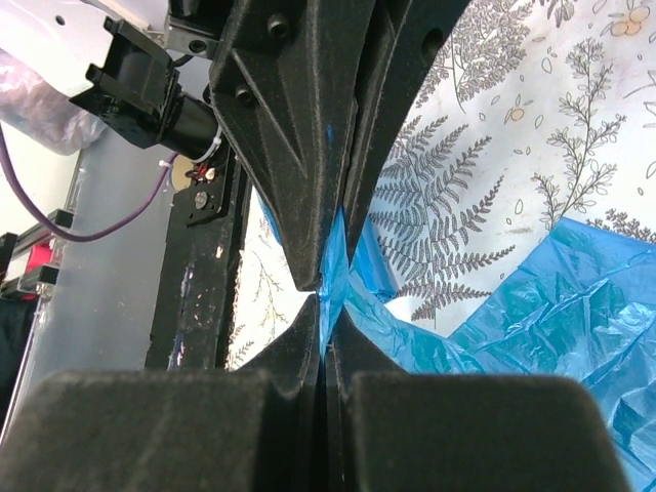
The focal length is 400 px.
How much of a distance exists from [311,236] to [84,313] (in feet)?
1.928

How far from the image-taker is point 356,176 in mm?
118

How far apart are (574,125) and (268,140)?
0.564 ft

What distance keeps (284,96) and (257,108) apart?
2.0 cm

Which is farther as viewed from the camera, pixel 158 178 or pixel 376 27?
pixel 158 178

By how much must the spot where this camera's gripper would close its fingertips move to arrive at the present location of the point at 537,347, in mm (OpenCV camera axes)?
(94, 24, 27)

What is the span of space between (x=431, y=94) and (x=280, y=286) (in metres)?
0.183

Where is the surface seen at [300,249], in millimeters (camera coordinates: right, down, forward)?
(-9, 0, 128)

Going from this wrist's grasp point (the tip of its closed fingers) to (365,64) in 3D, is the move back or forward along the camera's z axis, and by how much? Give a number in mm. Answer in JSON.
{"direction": "back", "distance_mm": 38}

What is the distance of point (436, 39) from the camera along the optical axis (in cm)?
11.4

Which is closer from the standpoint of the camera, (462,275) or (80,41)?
(462,275)

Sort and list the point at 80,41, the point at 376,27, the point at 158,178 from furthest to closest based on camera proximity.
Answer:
the point at 158,178 → the point at 80,41 → the point at 376,27

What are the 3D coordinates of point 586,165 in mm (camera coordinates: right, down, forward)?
(133, -44, 204)

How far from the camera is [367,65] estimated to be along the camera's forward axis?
0.364 ft

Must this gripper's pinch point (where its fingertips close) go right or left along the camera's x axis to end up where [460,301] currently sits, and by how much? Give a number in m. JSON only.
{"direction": "right", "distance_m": 0.076}

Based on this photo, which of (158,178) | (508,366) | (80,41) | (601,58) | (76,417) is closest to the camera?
(76,417)

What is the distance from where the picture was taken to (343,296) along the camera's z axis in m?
0.127

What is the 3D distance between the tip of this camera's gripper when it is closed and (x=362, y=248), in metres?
0.115

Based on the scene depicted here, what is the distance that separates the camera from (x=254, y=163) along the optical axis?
0.141 m

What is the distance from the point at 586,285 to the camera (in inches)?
7.00

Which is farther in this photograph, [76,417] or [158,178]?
[158,178]

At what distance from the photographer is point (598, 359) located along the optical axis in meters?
0.162

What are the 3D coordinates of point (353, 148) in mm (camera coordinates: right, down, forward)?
(7, -30, 118)

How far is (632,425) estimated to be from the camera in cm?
14.7

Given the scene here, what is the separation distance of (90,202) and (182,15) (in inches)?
26.76

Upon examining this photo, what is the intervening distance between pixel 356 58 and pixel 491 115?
173 mm

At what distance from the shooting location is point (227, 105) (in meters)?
0.143
